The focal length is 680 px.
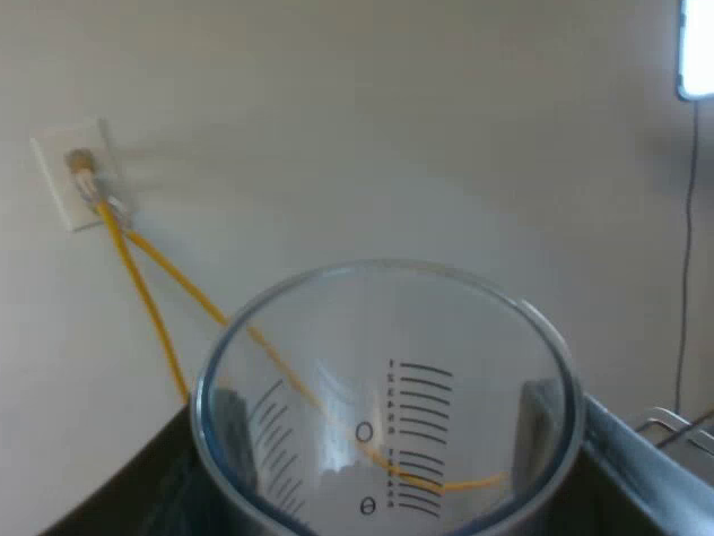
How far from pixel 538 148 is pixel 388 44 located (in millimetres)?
323

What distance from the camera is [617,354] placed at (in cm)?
136.3

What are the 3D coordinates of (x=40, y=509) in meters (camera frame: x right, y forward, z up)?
(-0.429, 0.931, -0.327)

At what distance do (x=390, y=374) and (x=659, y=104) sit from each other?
125.5 cm

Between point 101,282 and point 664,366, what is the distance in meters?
1.134

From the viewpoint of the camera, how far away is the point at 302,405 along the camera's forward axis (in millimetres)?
125

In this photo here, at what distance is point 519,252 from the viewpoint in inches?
46.58

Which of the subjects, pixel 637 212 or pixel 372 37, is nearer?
pixel 372 37

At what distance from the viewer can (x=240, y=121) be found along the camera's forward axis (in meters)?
0.925

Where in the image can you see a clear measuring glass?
(428,387)

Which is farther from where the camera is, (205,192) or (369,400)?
(205,192)

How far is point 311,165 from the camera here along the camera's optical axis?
3.227 feet

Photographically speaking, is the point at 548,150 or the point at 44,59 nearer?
the point at 44,59

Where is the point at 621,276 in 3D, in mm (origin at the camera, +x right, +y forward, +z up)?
(503, 1304, -16)

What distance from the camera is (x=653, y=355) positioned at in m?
1.411

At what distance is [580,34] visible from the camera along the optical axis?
1114mm

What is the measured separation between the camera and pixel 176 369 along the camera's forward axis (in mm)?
955

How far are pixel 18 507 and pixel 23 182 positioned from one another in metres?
0.435
